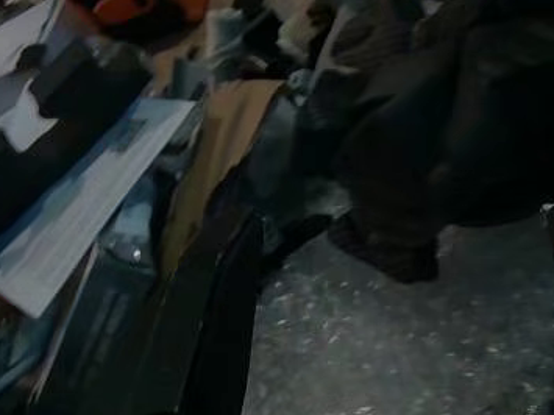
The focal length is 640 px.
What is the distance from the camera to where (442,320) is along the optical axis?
0.621 ft

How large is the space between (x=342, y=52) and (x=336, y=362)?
0.106 meters

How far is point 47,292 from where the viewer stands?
254 millimetres

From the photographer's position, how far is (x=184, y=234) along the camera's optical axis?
25.1 cm

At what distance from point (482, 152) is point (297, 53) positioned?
18.3 centimetres

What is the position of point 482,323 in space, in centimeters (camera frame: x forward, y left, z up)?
(18.6, -6.1, -3.4)

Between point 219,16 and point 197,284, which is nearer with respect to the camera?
point 197,284

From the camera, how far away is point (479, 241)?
20.1 cm

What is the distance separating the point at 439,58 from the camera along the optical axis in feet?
0.531

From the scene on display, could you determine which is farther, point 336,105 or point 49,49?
point 49,49

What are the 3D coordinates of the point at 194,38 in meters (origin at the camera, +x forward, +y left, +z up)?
(0.496, 0.064, 0.133)

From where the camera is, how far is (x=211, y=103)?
28.6cm

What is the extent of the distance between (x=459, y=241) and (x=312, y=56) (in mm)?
144

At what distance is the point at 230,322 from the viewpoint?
88 mm

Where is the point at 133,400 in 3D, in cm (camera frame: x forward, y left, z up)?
(7.0, 1.5, -2.0)

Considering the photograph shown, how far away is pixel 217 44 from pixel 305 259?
0.520 ft

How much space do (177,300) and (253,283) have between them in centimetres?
2.2

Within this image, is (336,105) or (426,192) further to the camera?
(336,105)

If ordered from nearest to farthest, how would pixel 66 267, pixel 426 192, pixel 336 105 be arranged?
pixel 426 192, pixel 336 105, pixel 66 267

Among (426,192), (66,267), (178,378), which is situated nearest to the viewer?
(178,378)

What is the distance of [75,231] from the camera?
0.867 ft

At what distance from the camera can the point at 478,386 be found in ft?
0.589
